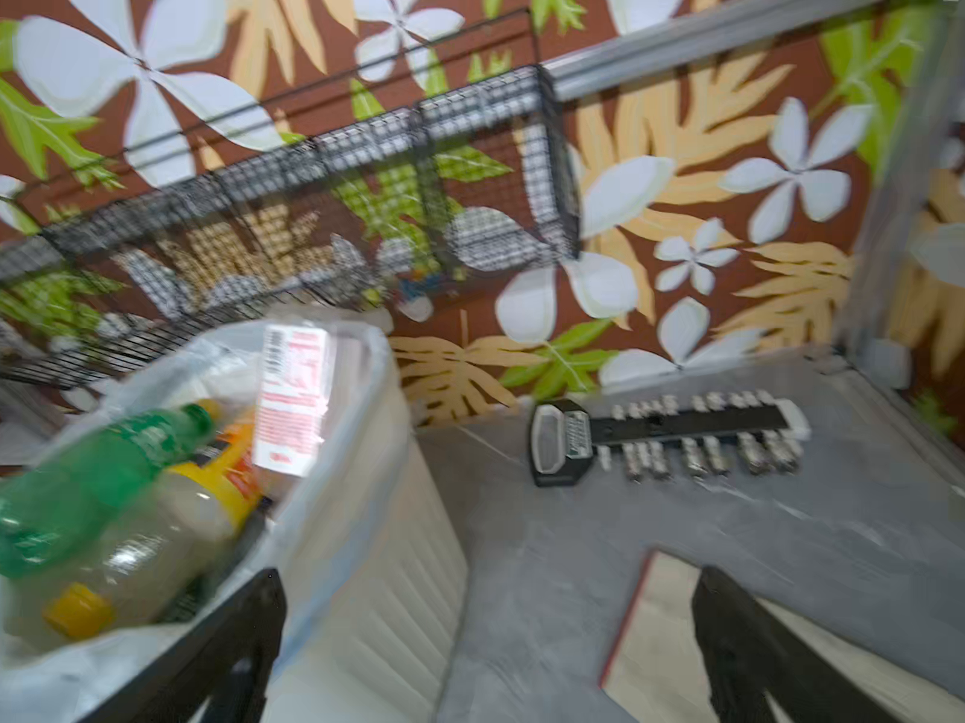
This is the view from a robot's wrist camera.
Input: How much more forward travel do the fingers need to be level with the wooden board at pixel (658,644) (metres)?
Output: The remaining forward travel before the fingers are even with the wooden board at pixel (658,644) is 0.15 metres.
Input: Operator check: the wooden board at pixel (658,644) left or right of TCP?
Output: With respect to the fingers, the wooden board at pixel (658,644) is located on the right.
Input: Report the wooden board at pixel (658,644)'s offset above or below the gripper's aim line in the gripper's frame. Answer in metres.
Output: For the arm to point straight at the wooden board at pixel (658,644), its up/down shift in the gripper frame is 0.28 metres down.
